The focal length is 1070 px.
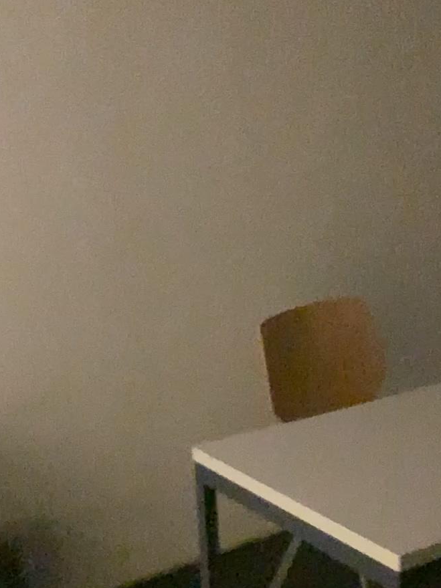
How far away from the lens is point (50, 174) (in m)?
2.70

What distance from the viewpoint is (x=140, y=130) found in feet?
9.28

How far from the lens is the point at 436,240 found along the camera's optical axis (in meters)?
3.54

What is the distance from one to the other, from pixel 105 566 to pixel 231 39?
58.5 inches

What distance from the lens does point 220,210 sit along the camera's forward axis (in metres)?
3.03

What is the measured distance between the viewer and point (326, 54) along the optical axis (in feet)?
10.4

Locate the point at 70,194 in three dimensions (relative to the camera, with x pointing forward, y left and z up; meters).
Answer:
(2.74, 0.37, 0.24)

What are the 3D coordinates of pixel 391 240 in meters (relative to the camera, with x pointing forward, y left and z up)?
(3.42, -0.55, 0.17)

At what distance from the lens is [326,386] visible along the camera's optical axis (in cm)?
279

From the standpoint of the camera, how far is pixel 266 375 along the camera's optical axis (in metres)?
2.81

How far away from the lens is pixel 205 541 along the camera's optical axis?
2.27 m

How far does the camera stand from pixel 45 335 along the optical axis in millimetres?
2760

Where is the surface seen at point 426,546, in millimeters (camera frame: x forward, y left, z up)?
(1577, -309, -379)
